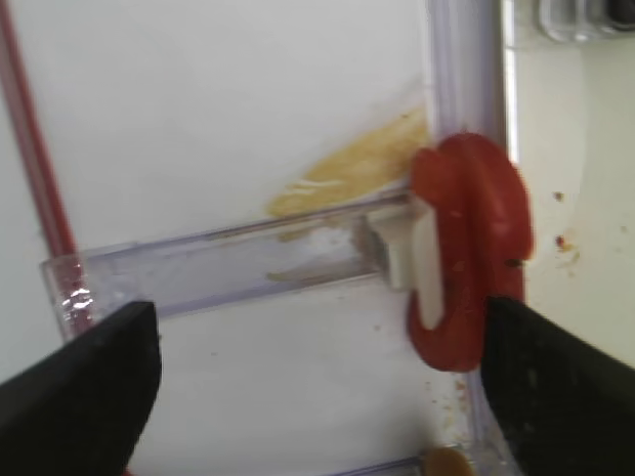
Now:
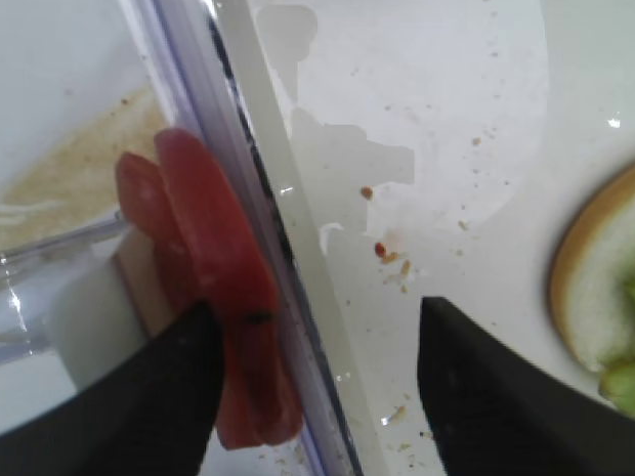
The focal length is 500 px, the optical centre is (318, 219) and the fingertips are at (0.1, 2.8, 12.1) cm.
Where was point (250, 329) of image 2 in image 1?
[506, 269]
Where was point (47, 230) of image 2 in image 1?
[327, 202]
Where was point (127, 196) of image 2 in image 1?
[420, 177]
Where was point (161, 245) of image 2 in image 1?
[442, 212]
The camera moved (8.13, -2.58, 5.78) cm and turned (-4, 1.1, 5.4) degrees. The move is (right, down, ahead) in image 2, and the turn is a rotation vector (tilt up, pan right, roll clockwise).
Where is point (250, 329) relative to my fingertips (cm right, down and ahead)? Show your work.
Match in image 1: (506, 269)
Lens distortion: small
Corrected for the turn = (506, 269) rotated by (4, -1.1, -5.4) degrees = (497, 217)
Disparity in x = 497 - 250 = 247 px
Pixels from centre = 497 - 318 = 179 px
Depth = (focal length × move right - pixels from centre × move ahead) / disparity = (500 × 8.13 - 179 × 5.78) / 247 = (4065 - 1034.62) / 247 = 3030.38 / 247 = 12.3 cm
Right of the camera = (x - centre x) × depth / focal length = (250 - 318) × 12.3 / 500 = -1.7 cm
Down from the camera = (y - centre y) × depth / focal length = (329 - 219) × 12.3 / 500 = 2.7 cm
Offset = (right, down, depth) - fingertips = (-1.7, 2.7, 12.3) - (0.1, 2.8, 12.1) = (-1.8, -0.1, 0.2) cm
Between the fingers? yes
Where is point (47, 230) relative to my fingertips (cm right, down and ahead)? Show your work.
Match in image 1: (327, 202)
Lens distortion: small
Corrected for the turn = (327, 202) rotated by (4, -1.1, -5.4) degrees = (314, 167)
Disparity in x = 314 - 47 = 267 px
Pixels from centre = 314 - 318 = -4 px
Depth = (focal length × move right - pixels from centre × move ahead) / disparity = (500 × 8.13 - (-4) × 5.78) / 267 = (4065 - (-23.12)) / 267 = 4088.12 / 267 = 15.3 cm
Right of the camera = (x - centre x) × depth / focal length = (47 - 318) × 15.3 / 500 = -8.3 cm
Down from the camera = (y - centre y) × depth / focal length = (230 - 219) × 15.3 / 500 = 0.3 cm
Offset = (right, down, depth) - fingertips = (-8.3, 0.3, 15.3) - (0.1, 2.8, 12.1) = (-8.4, -2.5, 3.2) cm
Between the fingers? no
